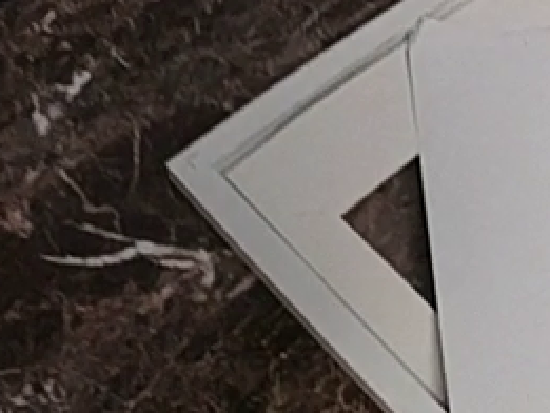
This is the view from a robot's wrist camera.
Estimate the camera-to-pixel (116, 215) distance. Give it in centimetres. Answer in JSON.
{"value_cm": 33}
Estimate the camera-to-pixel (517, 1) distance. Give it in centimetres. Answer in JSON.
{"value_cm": 37}
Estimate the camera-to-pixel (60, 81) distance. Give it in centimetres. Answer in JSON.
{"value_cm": 37}
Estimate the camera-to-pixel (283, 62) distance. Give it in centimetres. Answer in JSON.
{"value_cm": 37}
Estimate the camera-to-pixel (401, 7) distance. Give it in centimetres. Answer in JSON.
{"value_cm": 36}
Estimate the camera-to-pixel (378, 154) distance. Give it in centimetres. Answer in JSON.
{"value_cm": 33}
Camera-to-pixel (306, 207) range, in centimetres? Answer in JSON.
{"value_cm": 32}
